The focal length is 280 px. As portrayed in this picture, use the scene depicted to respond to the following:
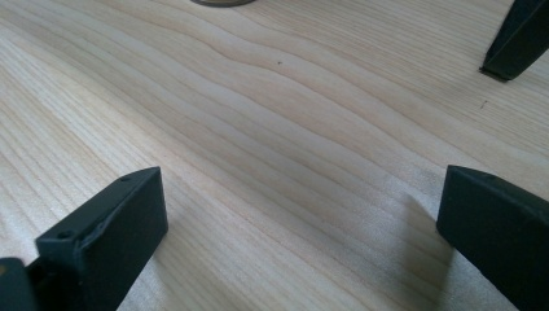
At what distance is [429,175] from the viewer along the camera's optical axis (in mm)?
113

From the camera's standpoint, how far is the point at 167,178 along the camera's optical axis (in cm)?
11.2

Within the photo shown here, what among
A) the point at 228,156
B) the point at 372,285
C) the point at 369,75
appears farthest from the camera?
the point at 369,75

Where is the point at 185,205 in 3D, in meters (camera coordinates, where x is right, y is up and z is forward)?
(-0.034, -0.019, 0.107)

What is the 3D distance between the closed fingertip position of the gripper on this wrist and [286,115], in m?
0.028

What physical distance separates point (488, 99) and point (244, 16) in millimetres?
133

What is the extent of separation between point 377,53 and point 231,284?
0.129 metres

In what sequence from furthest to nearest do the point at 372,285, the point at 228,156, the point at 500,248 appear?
the point at 228,156 → the point at 372,285 → the point at 500,248

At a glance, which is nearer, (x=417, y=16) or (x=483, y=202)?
(x=483, y=202)

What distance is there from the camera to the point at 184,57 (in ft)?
0.471

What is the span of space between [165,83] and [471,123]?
0.143 m

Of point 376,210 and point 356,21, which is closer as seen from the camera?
point 376,210

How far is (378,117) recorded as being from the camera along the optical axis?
0.127 meters

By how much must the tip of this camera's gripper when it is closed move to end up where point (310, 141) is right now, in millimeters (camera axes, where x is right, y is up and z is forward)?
(7, 12, 8)

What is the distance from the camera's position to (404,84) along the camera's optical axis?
0.136 metres

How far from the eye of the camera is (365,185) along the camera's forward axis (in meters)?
0.111

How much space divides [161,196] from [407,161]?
9.5 cm

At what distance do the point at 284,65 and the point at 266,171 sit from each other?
5.9 cm

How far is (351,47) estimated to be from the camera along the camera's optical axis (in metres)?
0.148

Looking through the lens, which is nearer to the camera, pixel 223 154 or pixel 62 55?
pixel 223 154

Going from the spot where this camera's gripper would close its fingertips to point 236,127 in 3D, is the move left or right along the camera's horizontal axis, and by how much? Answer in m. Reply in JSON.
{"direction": "left", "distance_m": 0.025}

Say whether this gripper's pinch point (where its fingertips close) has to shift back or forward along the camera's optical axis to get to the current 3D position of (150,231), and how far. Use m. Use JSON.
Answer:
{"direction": "back", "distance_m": 0.038}

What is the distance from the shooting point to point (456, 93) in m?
0.133

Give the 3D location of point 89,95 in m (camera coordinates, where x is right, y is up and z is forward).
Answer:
(-0.087, 0.028, 0.132)

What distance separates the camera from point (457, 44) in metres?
0.150

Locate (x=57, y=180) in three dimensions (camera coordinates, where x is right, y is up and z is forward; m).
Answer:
(-0.086, -0.010, 0.111)

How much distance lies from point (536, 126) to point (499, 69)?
0.103 feet
